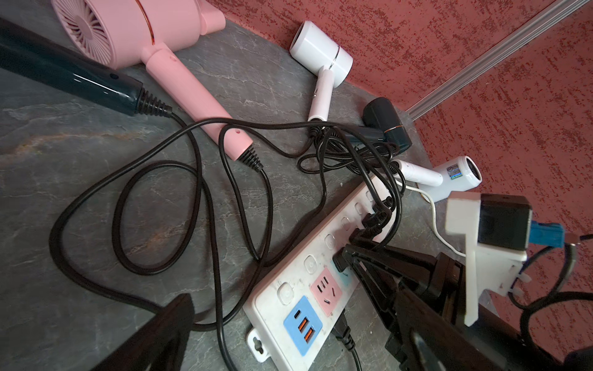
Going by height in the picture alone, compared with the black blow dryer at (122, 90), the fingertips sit lower.
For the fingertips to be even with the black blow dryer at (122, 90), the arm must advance 136 millimetres.
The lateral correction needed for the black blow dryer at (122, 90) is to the left.
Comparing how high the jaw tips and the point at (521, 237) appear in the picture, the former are lower.
